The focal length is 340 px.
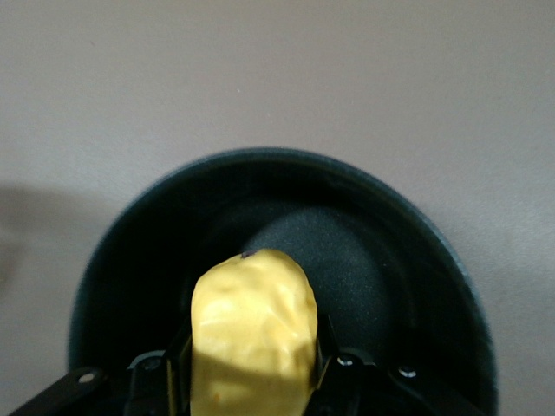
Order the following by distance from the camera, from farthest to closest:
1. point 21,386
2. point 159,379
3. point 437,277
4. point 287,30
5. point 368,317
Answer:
point 21,386
point 287,30
point 368,317
point 437,277
point 159,379

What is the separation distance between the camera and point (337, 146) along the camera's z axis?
0.212 meters

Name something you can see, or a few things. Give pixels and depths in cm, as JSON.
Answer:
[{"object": "potato", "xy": [253, 328], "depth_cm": 12.8}]

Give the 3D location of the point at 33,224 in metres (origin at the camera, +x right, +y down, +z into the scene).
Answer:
(-0.190, 0.011, 0.257)

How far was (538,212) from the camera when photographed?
0.187 m

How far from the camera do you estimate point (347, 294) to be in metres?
0.196

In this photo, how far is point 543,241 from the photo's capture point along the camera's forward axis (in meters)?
0.185

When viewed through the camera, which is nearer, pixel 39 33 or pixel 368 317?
pixel 368 317

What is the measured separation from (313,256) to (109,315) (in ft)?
0.367

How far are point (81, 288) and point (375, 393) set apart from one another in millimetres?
120

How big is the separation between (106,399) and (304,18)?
23.5cm

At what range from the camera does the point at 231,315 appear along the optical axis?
0.130 m

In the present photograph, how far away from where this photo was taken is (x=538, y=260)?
0.607 ft

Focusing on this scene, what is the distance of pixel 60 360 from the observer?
0.242 m

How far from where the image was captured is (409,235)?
14.1 centimetres

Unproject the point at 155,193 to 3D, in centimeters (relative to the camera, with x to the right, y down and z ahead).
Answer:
(-5.1, -0.6, 13.7)

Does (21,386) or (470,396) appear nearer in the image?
(470,396)

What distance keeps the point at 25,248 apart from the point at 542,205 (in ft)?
1.156
